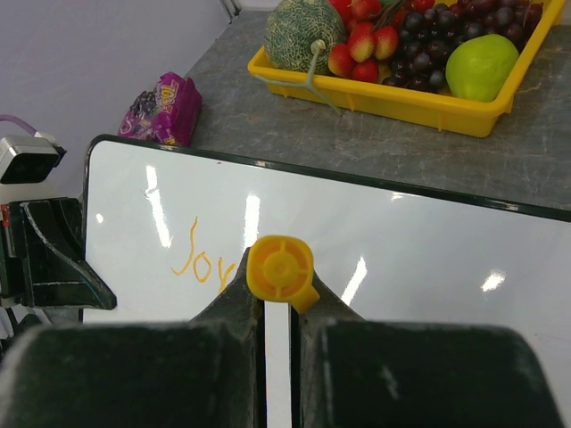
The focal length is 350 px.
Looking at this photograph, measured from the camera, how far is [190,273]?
0.904 ft

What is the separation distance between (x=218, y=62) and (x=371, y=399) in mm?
770

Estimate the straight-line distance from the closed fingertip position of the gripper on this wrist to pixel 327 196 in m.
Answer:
0.08

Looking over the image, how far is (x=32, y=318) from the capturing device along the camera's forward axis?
53.6 centimetres

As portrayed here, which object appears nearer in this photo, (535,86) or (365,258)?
(365,258)

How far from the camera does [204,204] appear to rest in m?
0.26

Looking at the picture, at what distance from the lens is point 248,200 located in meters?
0.25

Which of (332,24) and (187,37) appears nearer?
(332,24)

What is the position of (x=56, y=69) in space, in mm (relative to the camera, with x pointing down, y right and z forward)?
(-264, -412, 626)

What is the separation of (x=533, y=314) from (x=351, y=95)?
1.164 ft

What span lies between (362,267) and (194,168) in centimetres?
14.3

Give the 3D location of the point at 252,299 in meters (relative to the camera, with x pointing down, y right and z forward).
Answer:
(0.025, -0.009, 0.103)

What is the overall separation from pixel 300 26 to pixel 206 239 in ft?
1.15

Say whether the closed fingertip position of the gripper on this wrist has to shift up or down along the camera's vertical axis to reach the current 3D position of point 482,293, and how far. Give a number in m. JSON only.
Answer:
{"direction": "down", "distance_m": 0.025}

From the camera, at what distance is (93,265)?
1.057 feet

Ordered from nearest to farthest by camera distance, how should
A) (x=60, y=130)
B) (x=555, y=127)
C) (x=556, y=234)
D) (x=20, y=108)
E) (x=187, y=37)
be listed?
(x=556, y=234) < (x=555, y=127) < (x=20, y=108) < (x=60, y=130) < (x=187, y=37)

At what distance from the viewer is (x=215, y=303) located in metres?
0.10

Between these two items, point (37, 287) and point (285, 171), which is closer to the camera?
point (285, 171)

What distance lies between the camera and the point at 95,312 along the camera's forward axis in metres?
0.33

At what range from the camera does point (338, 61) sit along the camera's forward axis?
0.47 meters

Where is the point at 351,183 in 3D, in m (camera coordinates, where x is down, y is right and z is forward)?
(-0.019, 0.042, 0.214)

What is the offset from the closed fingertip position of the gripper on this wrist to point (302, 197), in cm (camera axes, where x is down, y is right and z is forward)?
(-2.9, 1.5, 8.0)

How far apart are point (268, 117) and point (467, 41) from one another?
0.962 feet

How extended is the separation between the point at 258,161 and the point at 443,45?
32.9 centimetres

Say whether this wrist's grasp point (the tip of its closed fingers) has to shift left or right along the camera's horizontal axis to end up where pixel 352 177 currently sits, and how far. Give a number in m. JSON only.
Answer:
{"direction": "right", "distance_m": 0.044}

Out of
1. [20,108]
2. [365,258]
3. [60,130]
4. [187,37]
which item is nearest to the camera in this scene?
[365,258]

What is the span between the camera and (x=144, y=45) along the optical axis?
2.376 ft
